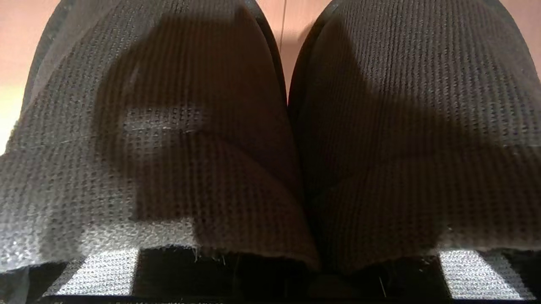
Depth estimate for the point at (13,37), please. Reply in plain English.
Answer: Estimated at 25.0 centimetres.
